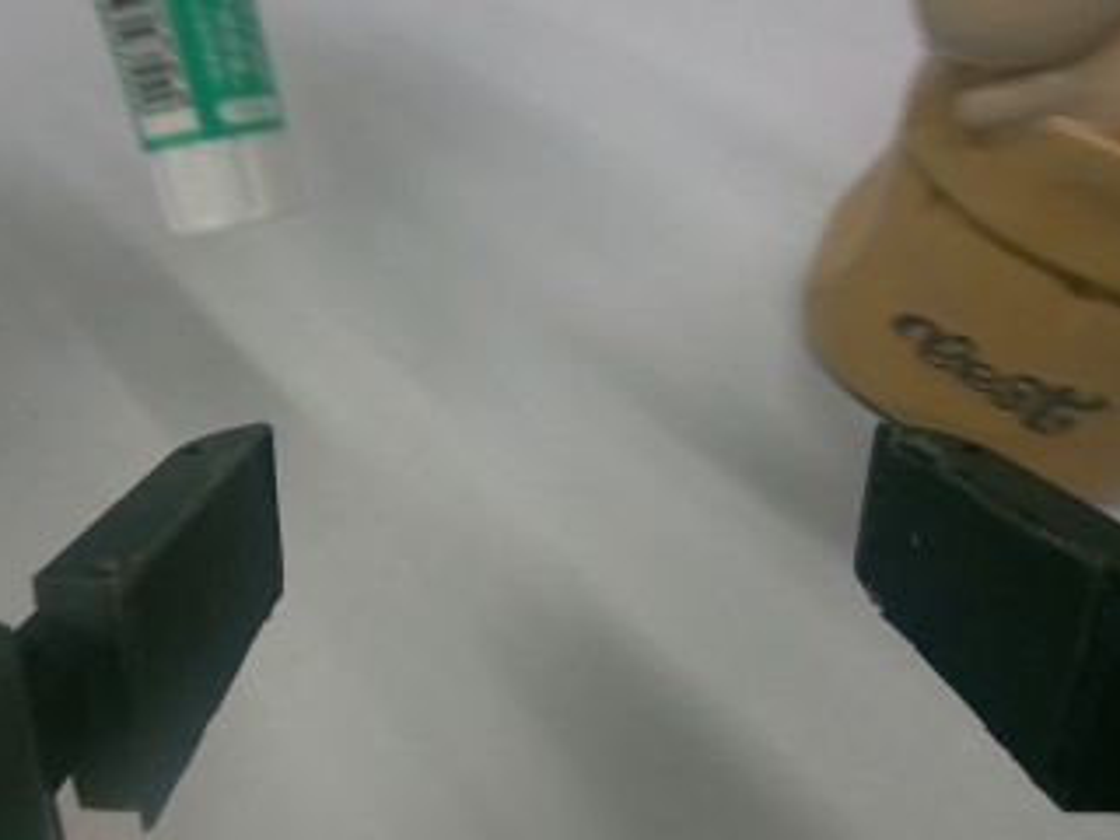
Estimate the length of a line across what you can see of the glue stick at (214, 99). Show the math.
Actual span: about 2.2 cm
Edges: (138, 124), (271, 81)
Span in the image = sqrt((271 - 138)^2 + (124 - 81)^2) = 140 px
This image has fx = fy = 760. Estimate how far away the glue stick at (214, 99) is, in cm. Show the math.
Depth = focal length * actual span / span in the image = 760 * 2.2 / 140 = 11.9 cm
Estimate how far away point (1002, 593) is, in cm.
7.3
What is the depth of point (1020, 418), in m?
0.130
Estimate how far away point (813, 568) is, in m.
0.150
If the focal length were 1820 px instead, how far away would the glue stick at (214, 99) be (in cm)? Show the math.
Depth = focal length * actual span / span in the image = 1820 * 2.2 / 140 = 28.6 cm
